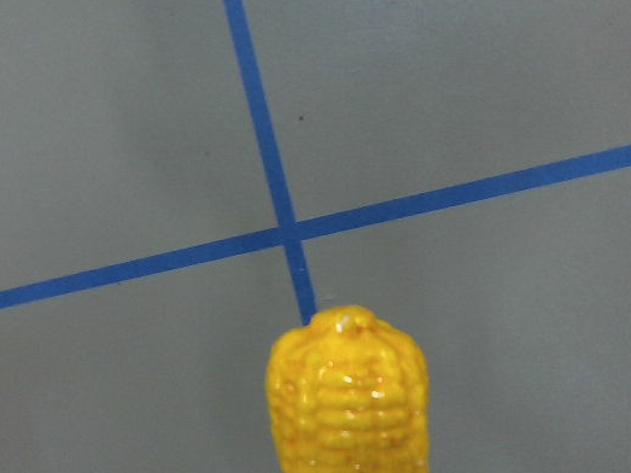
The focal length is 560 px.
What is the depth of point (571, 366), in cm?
27.9
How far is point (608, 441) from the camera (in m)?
0.278
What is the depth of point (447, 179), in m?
0.283
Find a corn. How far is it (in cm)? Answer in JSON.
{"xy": [345, 374], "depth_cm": 13.6}
